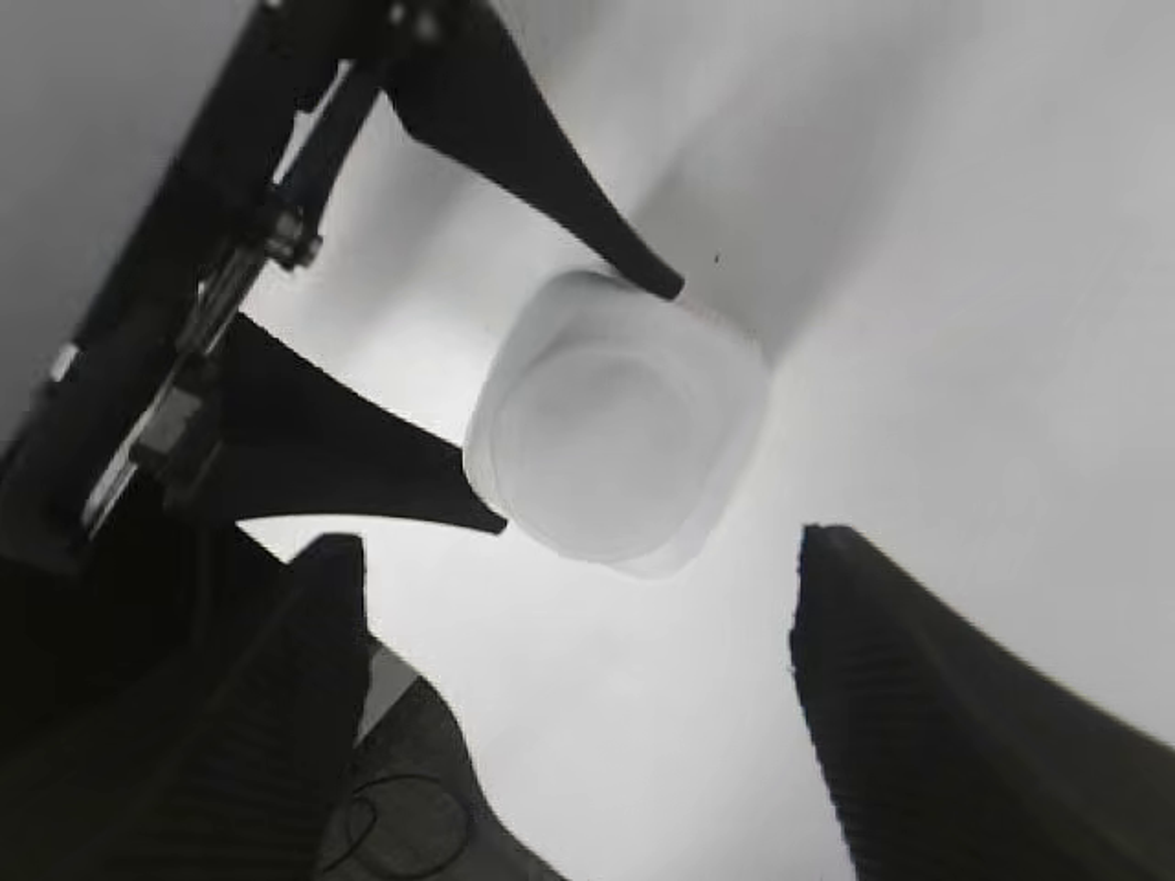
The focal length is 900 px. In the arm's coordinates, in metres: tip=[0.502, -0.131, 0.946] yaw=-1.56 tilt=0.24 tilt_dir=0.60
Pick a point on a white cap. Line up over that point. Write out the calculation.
White cap: at (617, 413)
Where the gripper would land: (611, 493)
Gap right in the image ≈ 0.001 m
Gap up in the image ≈ 0.015 m
Image right, in the arm's axes = (cos(yaw), sin(yaw)) = (cos(-1.56), sin(-1.56)) = (0.011, -1.000)
Image up, in the arm's axes = (-sin(yaw), cos(yaw)) = (1.000, 0.011)
Move = gap right * image right + gap up * image up = 0.001 * (0.011, -1.000) + 0.015 * (1.000, 0.011) = (0.015, -0.001) m
Target = tip + move = (0.502, -0.131) + (0.015, -0.001) = (0.517, -0.132) m
Length of the move = sqrt(0.015^2 + (-0.001)^2) = 0.015 m
Lined up before moving (within 0.02 m)? 0.015 < 0.02, so yes
